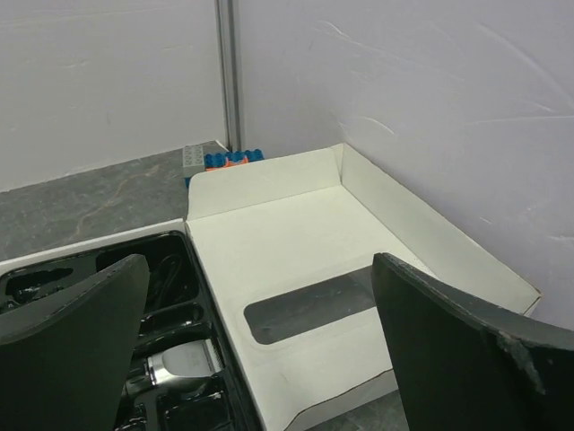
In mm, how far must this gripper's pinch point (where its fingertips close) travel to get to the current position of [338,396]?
188

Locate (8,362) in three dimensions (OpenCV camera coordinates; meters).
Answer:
(-0.049, 0.026, 0.065)

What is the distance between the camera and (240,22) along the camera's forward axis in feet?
1.970

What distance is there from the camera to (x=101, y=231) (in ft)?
1.689

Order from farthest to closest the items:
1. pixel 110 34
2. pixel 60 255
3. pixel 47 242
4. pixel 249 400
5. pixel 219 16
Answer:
pixel 219 16 > pixel 110 34 > pixel 47 242 > pixel 60 255 > pixel 249 400

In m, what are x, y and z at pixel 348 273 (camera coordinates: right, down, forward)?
(0.059, 0.056, 0.378)

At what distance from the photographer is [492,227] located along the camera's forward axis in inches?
12.68

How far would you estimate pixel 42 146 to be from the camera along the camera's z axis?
0.590m

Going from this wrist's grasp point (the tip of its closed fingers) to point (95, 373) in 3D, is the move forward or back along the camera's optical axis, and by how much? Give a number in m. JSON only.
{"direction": "back", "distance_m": 0.049}

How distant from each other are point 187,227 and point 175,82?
13.04 inches

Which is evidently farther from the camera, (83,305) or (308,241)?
(308,241)

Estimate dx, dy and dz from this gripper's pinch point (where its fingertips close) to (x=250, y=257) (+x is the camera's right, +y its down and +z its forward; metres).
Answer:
(-0.027, 0.025, 0.244)

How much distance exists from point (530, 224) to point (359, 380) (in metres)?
0.171

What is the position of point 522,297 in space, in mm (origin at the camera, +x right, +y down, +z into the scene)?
(180, 63, 306)

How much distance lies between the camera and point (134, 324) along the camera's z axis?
0.131 m

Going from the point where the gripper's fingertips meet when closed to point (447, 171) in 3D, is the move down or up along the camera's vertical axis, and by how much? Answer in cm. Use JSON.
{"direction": "up", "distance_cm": 5.5}

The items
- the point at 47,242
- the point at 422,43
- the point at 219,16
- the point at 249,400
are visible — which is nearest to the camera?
the point at 249,400

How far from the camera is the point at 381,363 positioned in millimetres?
308

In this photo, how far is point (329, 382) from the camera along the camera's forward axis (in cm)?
29.6

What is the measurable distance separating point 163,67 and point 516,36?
1.705 ft

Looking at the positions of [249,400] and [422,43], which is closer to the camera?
[249,400]

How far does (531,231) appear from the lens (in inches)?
11.60

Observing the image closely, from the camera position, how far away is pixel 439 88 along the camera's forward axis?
326 mm

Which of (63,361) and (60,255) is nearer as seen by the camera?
(63,361)

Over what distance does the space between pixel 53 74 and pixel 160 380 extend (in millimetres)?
488

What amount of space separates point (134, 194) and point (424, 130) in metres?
0.432

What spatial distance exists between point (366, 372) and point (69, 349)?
25.9 centimetres
